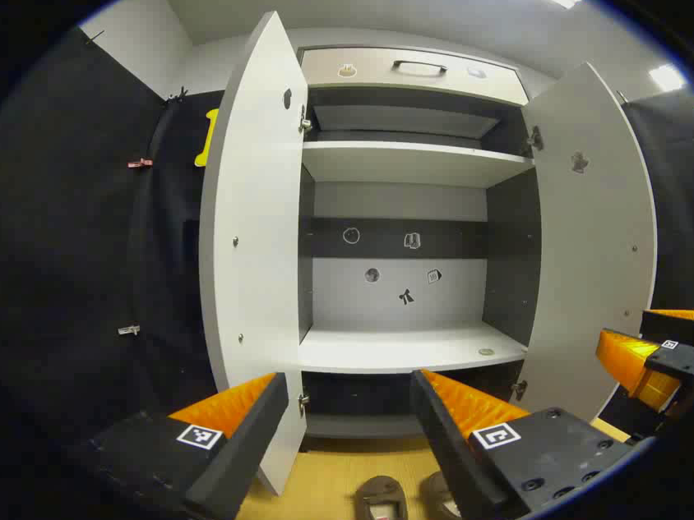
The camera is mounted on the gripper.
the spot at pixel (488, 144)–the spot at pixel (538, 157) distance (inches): 9.9
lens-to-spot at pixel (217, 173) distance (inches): 7.1
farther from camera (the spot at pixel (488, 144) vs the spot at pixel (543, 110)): spot at pixel (488, 144)
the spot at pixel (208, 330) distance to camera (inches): 7.2
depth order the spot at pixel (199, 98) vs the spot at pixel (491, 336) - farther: spot at pixel (199, 98)
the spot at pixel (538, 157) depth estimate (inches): 15.5
